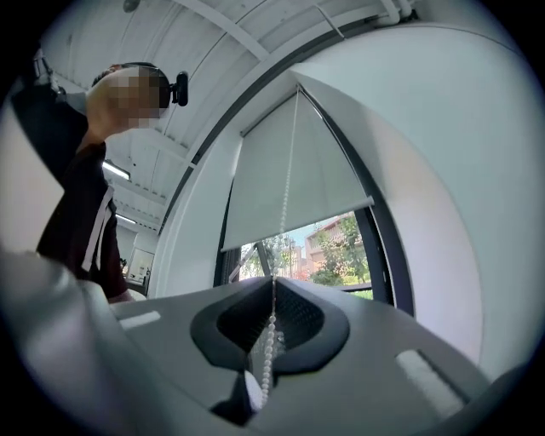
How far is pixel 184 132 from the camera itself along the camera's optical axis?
4.470ft

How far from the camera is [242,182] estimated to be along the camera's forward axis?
81.9 cm

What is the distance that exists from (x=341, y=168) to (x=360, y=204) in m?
0.152

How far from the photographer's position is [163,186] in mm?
2246

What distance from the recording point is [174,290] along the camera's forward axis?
1.414ft

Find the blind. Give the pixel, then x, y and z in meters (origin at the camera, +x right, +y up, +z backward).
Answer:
[294, 187], at (0.069, 0.110, -0.502)

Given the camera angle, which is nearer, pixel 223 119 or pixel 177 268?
pixel 177 268

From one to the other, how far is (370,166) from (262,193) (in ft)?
1.530

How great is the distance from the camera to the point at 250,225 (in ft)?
1.985

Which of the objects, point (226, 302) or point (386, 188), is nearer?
point (226, 302)

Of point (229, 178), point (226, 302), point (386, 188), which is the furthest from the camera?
point (229, 178)

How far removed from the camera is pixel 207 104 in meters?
1.094

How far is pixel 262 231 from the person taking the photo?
1.761 ft

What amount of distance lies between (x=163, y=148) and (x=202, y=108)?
0.803m

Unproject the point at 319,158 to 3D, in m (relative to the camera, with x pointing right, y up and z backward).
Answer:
(0.167, 0.221, -0.466)

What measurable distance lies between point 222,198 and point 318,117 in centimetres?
74.3

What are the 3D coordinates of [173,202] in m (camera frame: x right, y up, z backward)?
(-2.435, 0.312, -2.553)

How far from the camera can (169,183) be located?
7.137ft

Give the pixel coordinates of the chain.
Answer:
(272,327)
